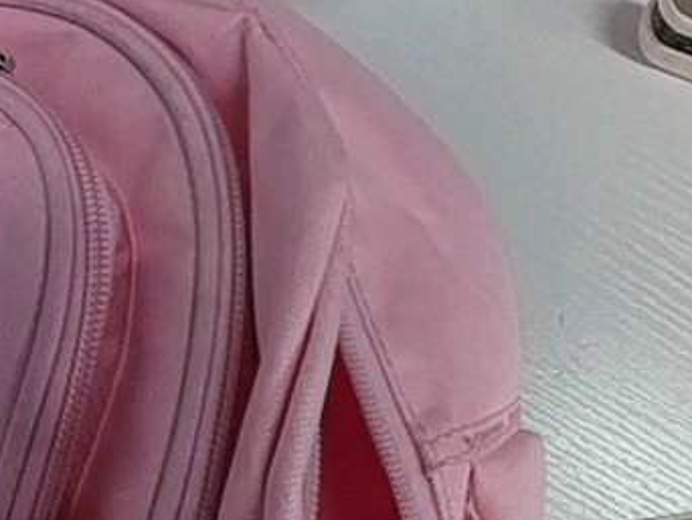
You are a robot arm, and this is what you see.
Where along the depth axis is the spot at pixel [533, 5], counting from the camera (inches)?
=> 10.5 in
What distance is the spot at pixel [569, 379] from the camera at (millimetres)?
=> 234 mm
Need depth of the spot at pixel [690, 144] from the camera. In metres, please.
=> 0.252 m
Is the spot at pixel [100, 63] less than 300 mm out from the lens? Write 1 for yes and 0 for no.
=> 1
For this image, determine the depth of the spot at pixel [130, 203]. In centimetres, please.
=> 15.2 cm
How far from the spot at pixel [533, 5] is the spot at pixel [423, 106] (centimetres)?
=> 6.8 cm
